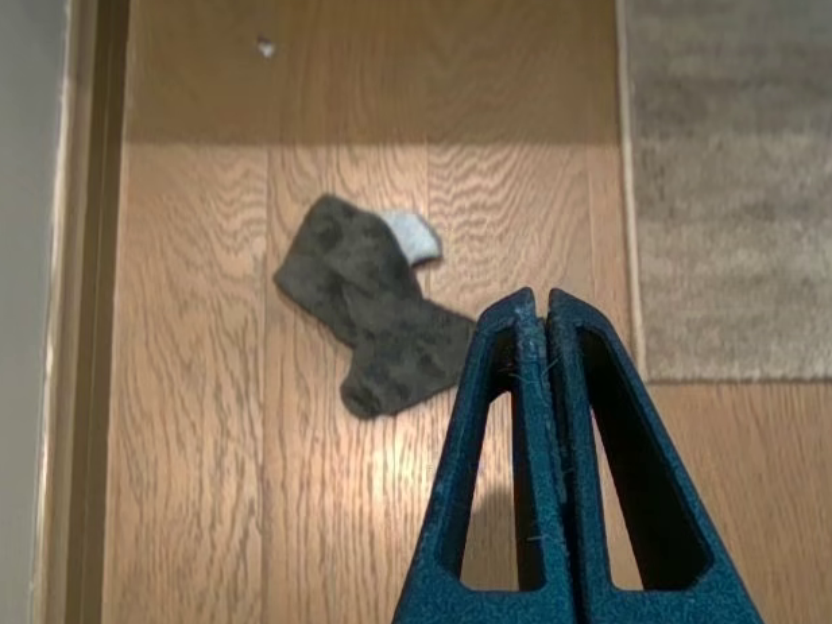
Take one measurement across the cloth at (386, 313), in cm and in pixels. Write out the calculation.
True size ≈ 17.3 cm
Endpoints: (319, 196), (433, 395)
Size in the image = √((433 - 319)² + (395 - 196)²) = 229 px
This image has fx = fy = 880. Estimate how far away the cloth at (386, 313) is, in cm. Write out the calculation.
Distance from the camera = focal length · true size / size in the image = 880 · 17.3 / 229 = 66.5 cm
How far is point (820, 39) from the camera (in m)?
0.71
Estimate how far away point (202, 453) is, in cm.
66.7
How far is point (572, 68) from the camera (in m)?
0.71
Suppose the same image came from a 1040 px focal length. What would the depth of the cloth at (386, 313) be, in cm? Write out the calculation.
Distance from the camera = focal length · true size / size in the image = 1040 · 17.3 / 229 = 78.6 cm
